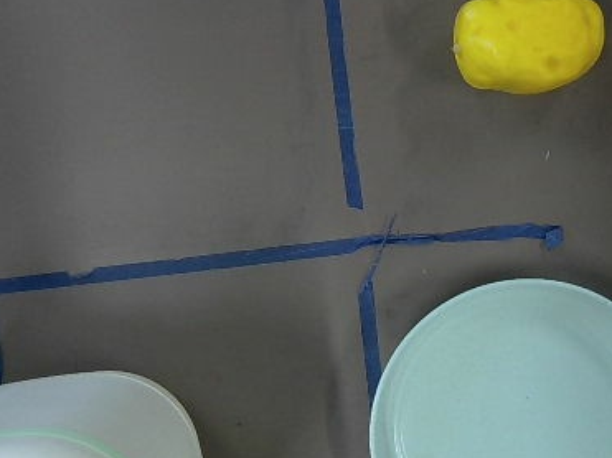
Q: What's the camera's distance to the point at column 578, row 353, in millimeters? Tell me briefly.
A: Maybe 493 mm.
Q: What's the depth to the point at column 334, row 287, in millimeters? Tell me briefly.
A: Approximately 505 mm.
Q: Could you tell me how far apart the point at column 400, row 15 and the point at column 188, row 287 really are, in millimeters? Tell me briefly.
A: roughly 225 mm
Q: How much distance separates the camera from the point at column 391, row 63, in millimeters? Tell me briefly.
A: Maybe 492 mm.
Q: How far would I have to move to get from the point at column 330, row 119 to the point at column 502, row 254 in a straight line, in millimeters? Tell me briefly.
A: Best guess: 144 mm.
